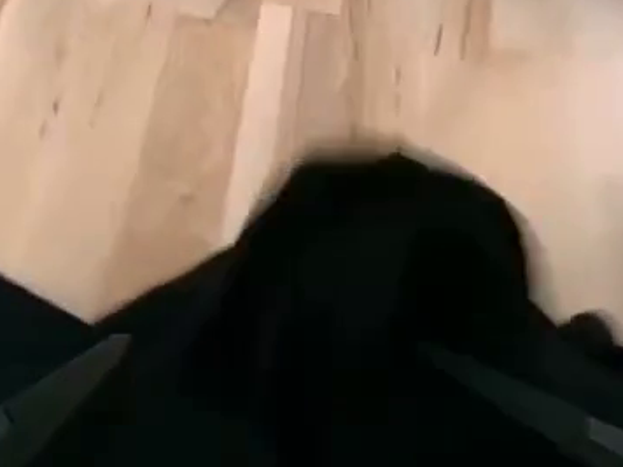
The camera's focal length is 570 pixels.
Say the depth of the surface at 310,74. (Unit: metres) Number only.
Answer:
0.299
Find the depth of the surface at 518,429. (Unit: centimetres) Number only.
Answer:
7.8
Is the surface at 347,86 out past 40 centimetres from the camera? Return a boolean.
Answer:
false
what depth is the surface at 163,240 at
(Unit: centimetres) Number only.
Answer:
24.1
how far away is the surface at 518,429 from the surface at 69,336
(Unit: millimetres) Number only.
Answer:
179
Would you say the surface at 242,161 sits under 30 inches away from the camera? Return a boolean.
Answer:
true
